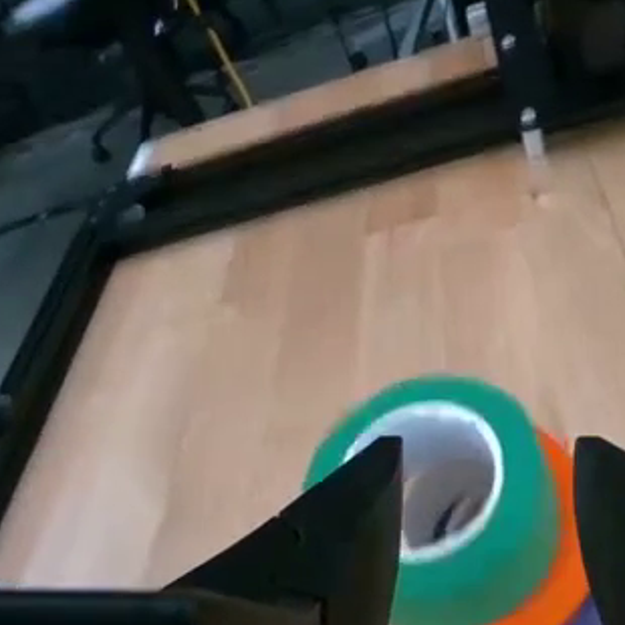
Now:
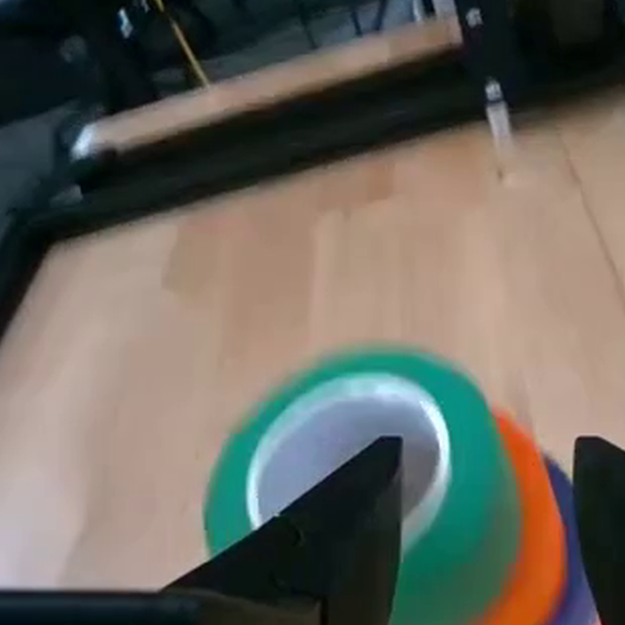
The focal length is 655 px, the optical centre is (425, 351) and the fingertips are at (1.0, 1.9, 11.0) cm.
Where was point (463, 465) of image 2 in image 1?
[515, 478]
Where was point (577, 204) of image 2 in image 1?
[606, 225]
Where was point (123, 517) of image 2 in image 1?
[197, 516]
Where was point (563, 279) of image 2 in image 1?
[592, 297]
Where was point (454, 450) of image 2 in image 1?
[508, 466]
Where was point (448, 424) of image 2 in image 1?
[502, 445]
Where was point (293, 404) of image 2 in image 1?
[373, 426]
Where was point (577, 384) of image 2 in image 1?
[604, 395]
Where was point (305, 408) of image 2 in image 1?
[383, 430]
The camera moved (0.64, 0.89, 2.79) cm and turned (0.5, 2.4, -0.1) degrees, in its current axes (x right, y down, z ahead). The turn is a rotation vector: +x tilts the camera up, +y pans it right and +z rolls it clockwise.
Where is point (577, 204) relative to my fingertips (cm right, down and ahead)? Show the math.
In image 1: (606, 225)
Lens distortion: small
Without the rotation = (606, 225) rotated by (-0.5, -2.4, 0.1) degrees = (577, 233)
Shift in y = 233 − 204 = 29 px
Pixels from centre = 233 − 351 = -118 px
Depth = (focal length × move down − pixels from centre × move ahead) ÷ shift = (655 × 0.89 − (-118) × 2.79) ÷ 29 = (582.95 − (-329.22)) ÷ 29 = 912.17 ÷ 29 = 31.5 cm
Right of the camera = (x − centre x) × depth ÷ focal length = (577 − 425) × 31.5 ÷ 655 = 7.3 cm
Down from the camera = (y − centre y) × depth ÷ focal length = (204 − 351) × 31.5 ÷ 655 = -7.1 cm
From the fingertips = (right, down, depth) − fingertips = (7.3, -7.1, 31.5) − (1.0, 1.9, 11.0) = (6.3, -9.0, 20.5) cm
Is that point where the fingertips would close? no
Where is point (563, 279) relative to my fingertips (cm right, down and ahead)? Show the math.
In image 1: (592, 297)
Lens distortion: small
Without the rotation = (592, 297) rotated by (-0.5, -2.4, 0.1) degrees = (563, 304)
Shift in y = 304 − 279 = 25 px
Pixels from centre = 304 − 351 = -47 px
Depth = (focal length × move down − pixels from centre × move ahead) ÷ shift = (655 × 0.89 − (-47) × 2.79) ÷ 25 = (582.95 − (-131.13)) ÷ 25 = 714.08 ÷ 25 = 28.6 cm
Right of the camera = (x − centre x) × depth ÷ focal length = (563 − 425) × 28.6 ÷ 655 = 6.0 cm
Down from the camera = (y − centre y) × depth ÷ focal length = (279 − 351) × 28.6 ÷ 655 = -3.1 cm
From the fingertips = (right, down, depth) − fingertips = (6.0, -3.1, 28.6) − (1.0, 1.9, 11.0) = (5.0, -5.0, 17.6) cm
Is that point where the fingertips would close? no
